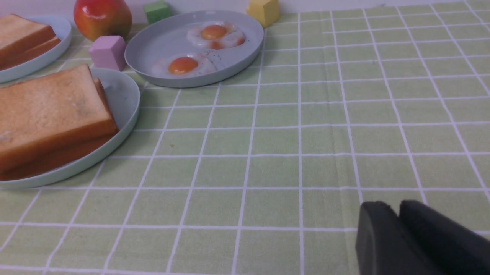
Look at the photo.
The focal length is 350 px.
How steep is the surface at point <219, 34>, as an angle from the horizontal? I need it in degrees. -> 7°
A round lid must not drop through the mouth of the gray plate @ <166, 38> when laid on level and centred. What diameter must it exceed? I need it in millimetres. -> 177 millimetres
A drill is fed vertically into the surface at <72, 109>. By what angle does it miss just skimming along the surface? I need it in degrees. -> 85°
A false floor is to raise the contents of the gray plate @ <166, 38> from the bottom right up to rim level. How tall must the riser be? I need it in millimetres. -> 17 millimetres
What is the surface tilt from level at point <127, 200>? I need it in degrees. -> 0°
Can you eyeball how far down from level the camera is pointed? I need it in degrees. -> 42°
